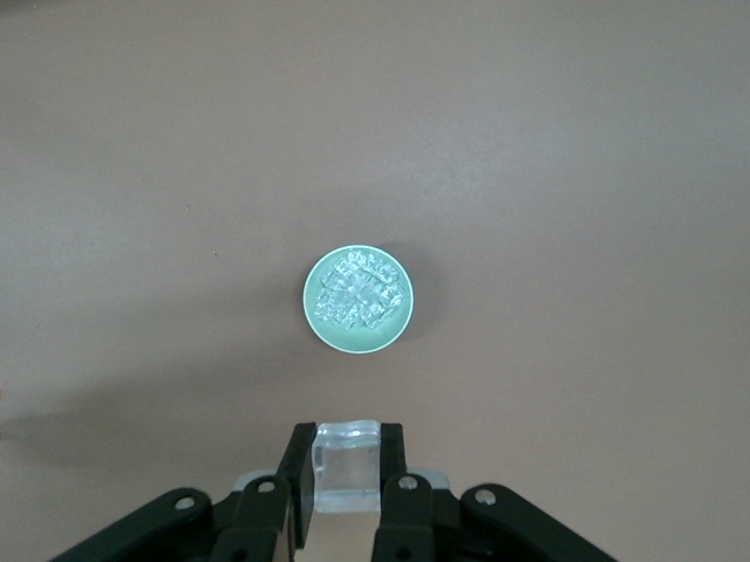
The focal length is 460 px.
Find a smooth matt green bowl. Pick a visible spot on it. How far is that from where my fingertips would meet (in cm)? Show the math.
Where the fingertips would meet: pixel (347, 447), depth ≈ 16.4 cm
Smooth matt green bowl: pixel (319, 322), depth ≈ 56.5 cm
Ahead = object depth - fingertip depth = 56.5 - 16.4 = 40.1 cm
Right of the fingertips ≈ -6.2 cm
Down from the fingertips ≈ -1.0 cm
Straight-line distance = sqrt(ahead^2 + right^2 + down^2) = sqrt(40.1^2 + (-6.2)^2 + (-1.0)^2) = 40.6 cm
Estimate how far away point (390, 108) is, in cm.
57.1
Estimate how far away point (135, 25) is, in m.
0.564
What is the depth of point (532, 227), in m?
0.588
